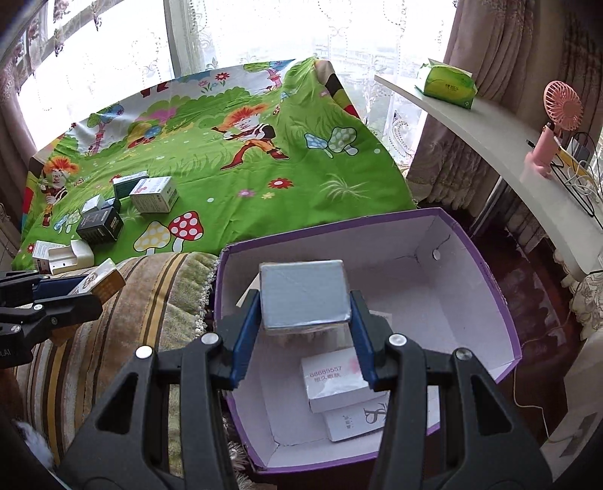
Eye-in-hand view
Question: Tell me the x, y and z of the green packet as seen from the camera, in meters, with x right, y down, z forward.
Answer: (0.318, -0.334, 0.368)

